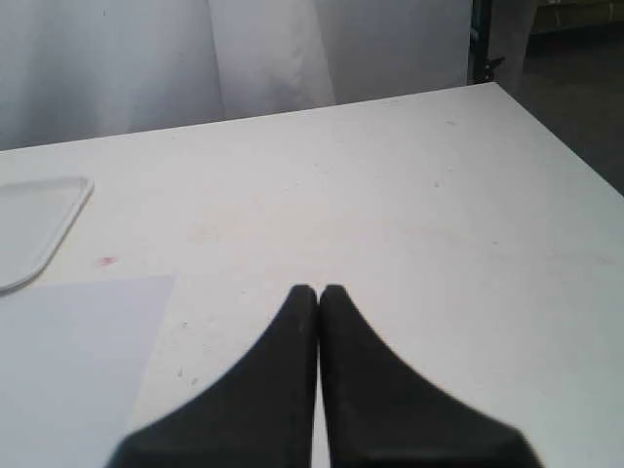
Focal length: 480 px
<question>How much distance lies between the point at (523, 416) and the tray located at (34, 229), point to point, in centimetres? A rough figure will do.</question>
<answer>46 cm</answer>
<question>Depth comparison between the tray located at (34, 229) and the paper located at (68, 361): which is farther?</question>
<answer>the tray</answer>
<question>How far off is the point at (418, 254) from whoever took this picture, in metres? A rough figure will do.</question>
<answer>0.40 m</answer>
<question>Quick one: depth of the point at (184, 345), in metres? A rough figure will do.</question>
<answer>0.34 m</answer>
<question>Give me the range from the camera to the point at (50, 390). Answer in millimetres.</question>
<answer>325 mm</answer>
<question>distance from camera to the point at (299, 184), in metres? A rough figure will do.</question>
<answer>0.51 m</answer>
